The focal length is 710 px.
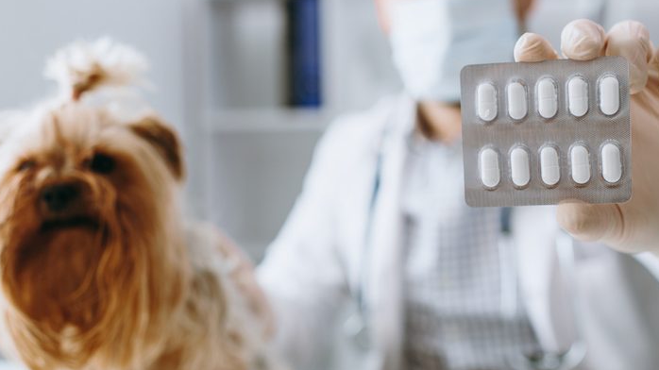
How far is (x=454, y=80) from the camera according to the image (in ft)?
3.68

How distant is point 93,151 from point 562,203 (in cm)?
47

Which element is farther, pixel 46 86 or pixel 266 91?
pixel 266 91

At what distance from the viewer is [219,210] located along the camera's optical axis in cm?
243

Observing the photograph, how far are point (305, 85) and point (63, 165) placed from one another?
1.62 m

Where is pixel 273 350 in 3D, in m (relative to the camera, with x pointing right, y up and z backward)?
(-0.08, -0.24, -1.01)

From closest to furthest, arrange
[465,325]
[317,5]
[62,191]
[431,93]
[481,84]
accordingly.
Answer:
[481,84] < [62,191] < [431,93] < [465,325] < [317,5]

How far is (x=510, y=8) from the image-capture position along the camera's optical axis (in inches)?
45.2

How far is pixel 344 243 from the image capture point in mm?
1573

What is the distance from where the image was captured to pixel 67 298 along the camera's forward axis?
27.8 inches

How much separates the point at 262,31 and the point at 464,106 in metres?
1.98

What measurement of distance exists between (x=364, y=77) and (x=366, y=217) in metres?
0.96

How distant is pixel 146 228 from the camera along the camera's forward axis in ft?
2.37

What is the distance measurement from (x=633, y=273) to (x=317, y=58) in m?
1.15

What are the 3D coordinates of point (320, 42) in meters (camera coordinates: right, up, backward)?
(-0.03, 0.46, -2.28)

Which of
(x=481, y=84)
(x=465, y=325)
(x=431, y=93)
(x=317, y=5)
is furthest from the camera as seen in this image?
(x=317, y=5)

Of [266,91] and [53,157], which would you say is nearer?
[53,157]

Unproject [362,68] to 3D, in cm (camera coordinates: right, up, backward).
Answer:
(11, 38, -234)

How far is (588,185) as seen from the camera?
446 millimetres

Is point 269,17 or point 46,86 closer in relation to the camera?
point 46,86

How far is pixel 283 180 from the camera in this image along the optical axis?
251cm

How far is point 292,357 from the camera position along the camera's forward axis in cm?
133

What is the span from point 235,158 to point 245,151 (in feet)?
0.15
